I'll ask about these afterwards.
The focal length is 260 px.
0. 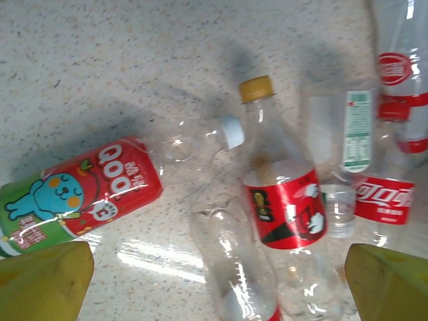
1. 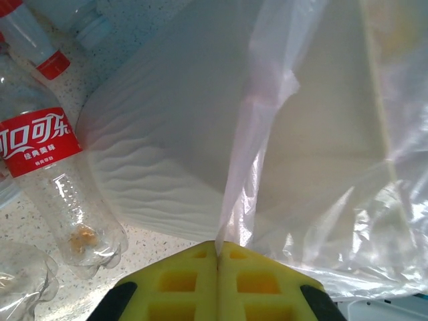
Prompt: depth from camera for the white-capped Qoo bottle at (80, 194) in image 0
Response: 18.9 cm

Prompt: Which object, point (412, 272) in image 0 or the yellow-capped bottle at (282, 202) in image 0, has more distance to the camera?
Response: the yellow-capped bottle at (282, 202) in image 0

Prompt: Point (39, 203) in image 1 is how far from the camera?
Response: 23.4 cm

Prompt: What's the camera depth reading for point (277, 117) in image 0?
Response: 26.6 cm

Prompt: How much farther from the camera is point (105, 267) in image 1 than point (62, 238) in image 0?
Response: 8.4 cm

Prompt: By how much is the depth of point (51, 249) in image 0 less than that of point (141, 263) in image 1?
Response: 25.2 cm

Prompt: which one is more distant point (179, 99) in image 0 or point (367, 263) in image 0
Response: point (179, 99) in image 0

